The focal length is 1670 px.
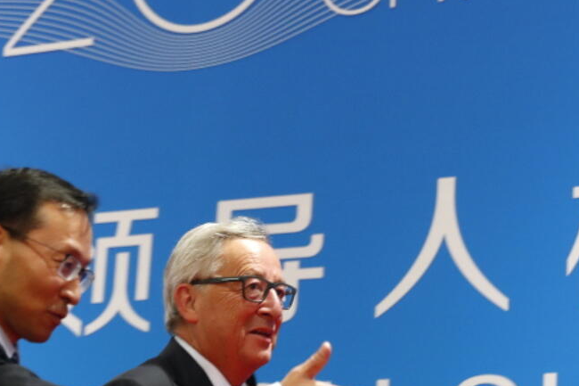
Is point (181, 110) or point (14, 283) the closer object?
point (14, 283)

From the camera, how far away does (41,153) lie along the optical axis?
14.7 ft

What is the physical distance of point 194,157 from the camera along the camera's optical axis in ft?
13.9

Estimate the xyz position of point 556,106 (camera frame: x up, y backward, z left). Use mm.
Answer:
(198, -3806, -611)

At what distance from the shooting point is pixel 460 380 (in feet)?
12.3

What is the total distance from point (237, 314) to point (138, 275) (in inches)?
51.3

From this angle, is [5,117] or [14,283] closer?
[14,283]

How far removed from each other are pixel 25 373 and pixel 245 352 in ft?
2.82

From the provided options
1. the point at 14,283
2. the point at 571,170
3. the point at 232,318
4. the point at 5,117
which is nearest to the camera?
the point at 14,283

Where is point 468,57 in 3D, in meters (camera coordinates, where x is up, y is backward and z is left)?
(0.32, -3.94, -0.43)

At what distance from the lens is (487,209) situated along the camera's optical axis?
382cm

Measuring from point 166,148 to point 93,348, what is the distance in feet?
1.77

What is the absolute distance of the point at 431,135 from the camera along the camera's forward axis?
3936 mm

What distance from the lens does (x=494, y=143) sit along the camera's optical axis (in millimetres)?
3857

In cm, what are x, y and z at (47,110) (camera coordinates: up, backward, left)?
(22, -450, 65)

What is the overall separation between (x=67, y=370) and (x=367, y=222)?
0.89 m

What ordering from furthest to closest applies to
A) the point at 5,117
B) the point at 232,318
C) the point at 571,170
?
the point at 5,117 > the point at 571,170 > the point at 232,318

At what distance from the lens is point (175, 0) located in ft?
14.5

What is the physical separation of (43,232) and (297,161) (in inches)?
71.9

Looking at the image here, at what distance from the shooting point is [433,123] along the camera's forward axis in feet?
12.9

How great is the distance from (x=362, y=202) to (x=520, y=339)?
54 centimetres

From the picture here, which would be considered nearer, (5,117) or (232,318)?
(232,318)

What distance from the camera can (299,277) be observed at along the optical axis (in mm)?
4011
